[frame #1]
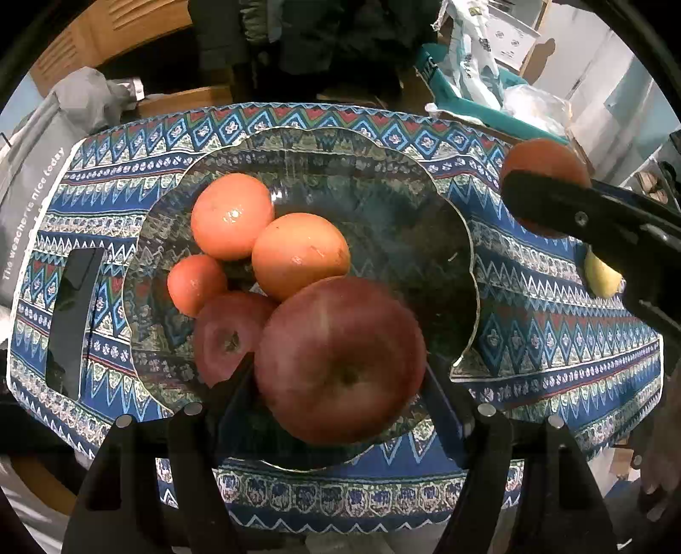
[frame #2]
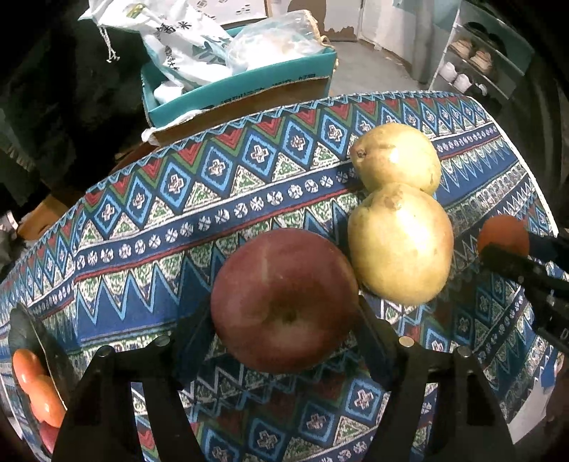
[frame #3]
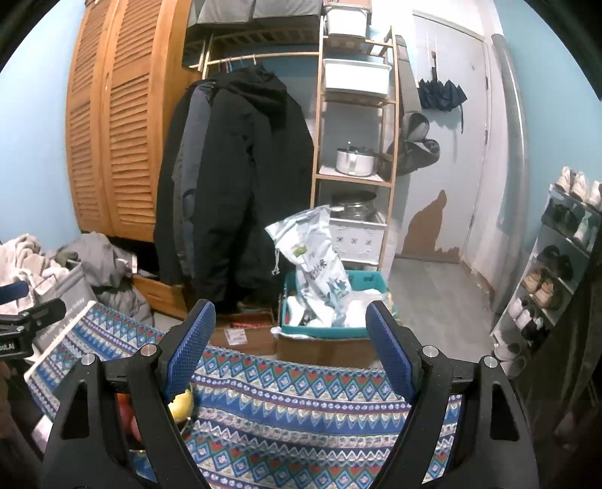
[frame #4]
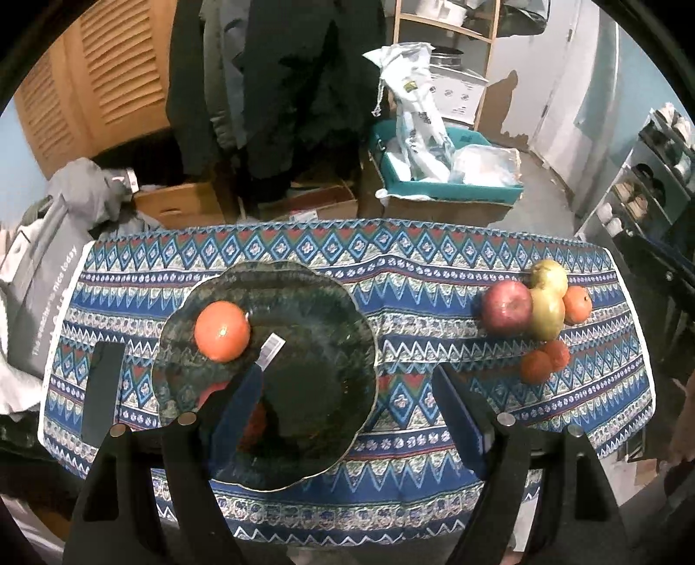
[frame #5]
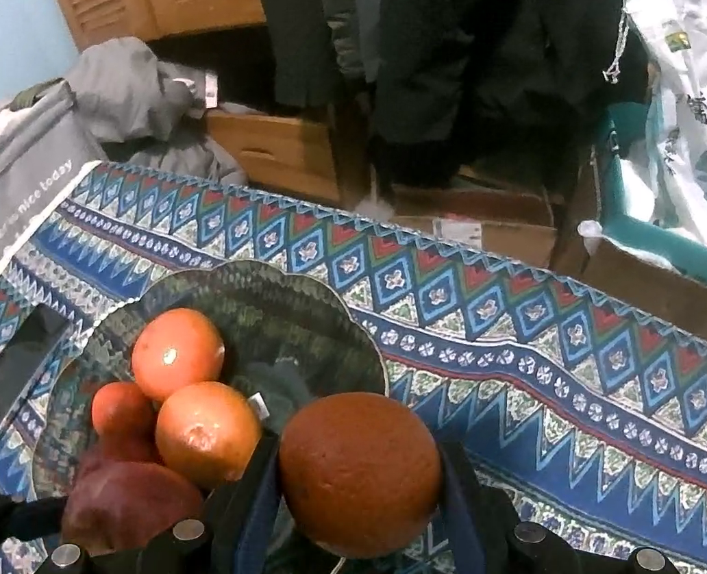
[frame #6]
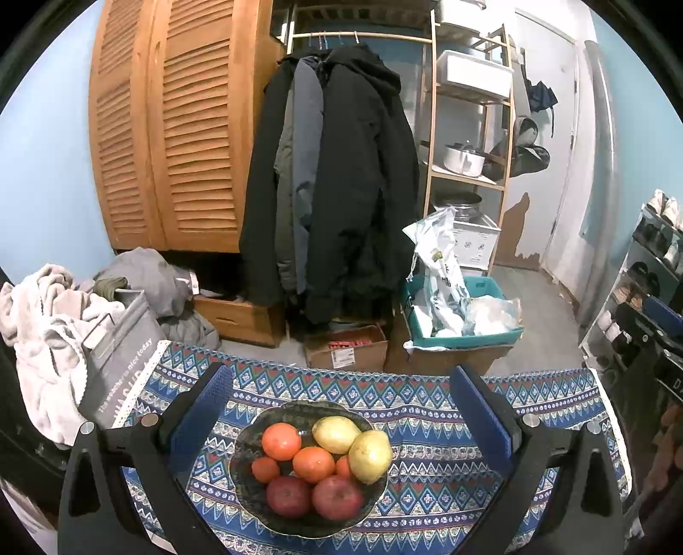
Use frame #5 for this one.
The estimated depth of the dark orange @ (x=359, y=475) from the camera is 9.0 cm.
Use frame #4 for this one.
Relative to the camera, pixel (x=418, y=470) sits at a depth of 20.6 cm.
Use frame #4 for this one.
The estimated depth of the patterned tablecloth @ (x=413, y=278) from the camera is 32.5 cm.
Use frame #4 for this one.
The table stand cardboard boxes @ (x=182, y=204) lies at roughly 69.7 cm from the camera.
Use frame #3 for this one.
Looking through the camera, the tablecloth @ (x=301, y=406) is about 37.8 cm away.
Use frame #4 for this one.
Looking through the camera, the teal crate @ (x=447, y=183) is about 48.4 cm away.
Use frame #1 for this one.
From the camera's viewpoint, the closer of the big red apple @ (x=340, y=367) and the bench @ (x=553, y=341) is the big red apple.
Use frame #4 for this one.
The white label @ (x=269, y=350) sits 29.3 cm from the camera.
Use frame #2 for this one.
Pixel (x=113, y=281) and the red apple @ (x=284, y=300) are 13.5 cm apart.
